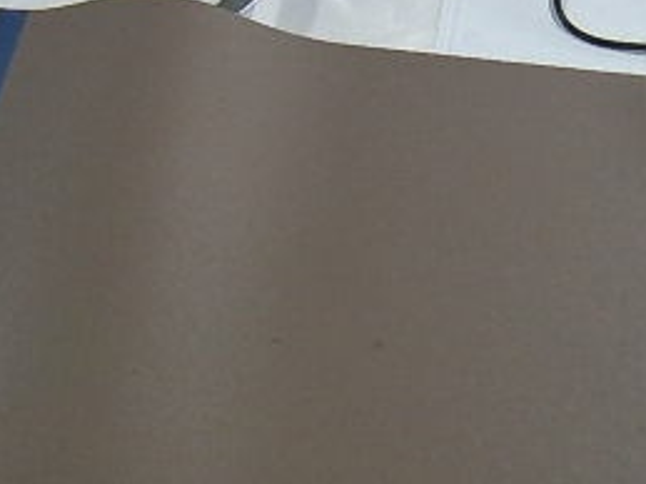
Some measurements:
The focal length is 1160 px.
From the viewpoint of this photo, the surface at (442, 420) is 28.9 cm away.
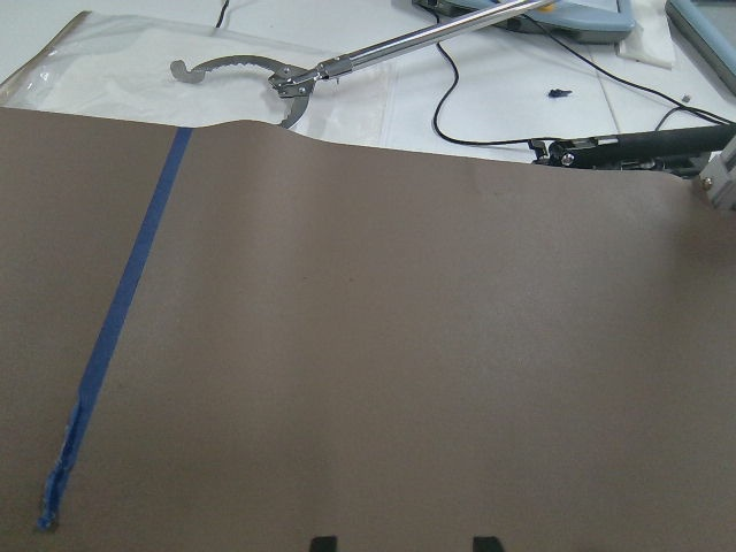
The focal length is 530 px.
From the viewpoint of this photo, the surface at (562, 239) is 34.6 cm away.
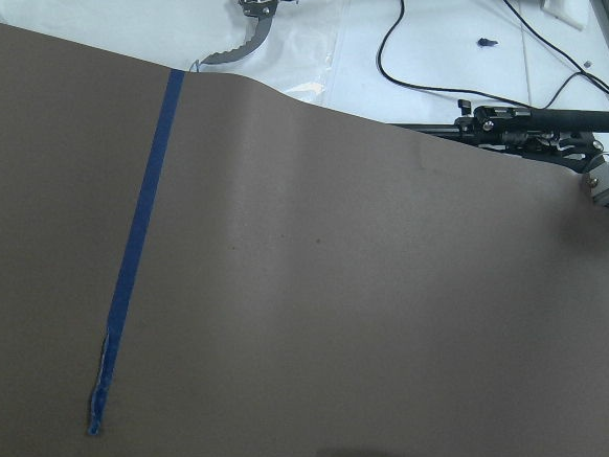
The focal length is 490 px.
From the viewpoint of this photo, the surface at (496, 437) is 33.1 cm away.
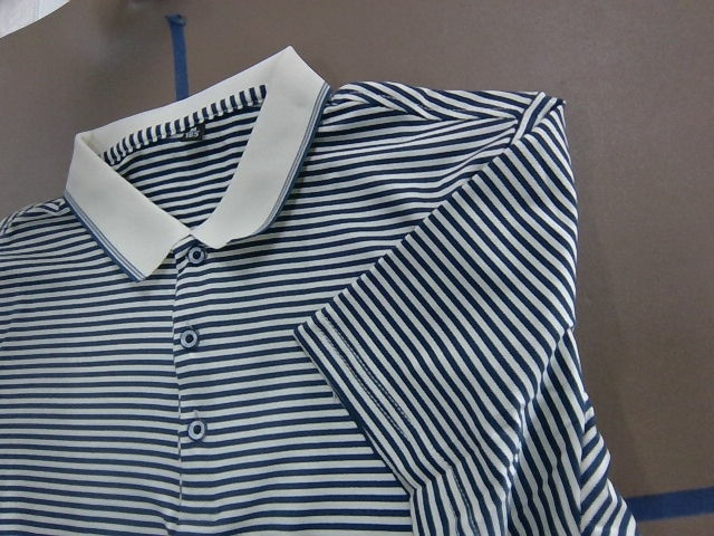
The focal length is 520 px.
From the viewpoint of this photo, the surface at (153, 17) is 37.1 cm away.
